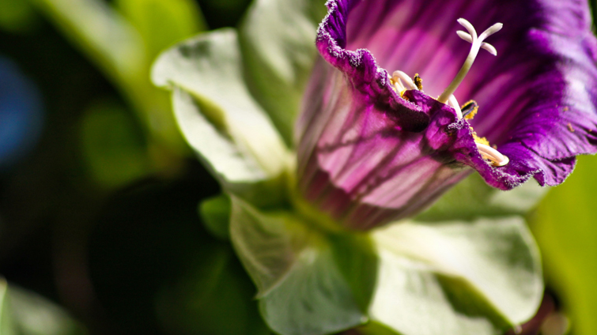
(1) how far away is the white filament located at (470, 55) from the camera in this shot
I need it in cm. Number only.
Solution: 17.1
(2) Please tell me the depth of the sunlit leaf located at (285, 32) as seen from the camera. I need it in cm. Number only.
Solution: 18.5
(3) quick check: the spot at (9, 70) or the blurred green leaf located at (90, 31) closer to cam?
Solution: blurred green leaf located at (90, 31)
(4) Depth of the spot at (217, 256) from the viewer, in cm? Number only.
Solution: 19.7
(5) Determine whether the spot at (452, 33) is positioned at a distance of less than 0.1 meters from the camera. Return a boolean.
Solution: False
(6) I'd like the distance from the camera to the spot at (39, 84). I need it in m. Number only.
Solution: 0.254
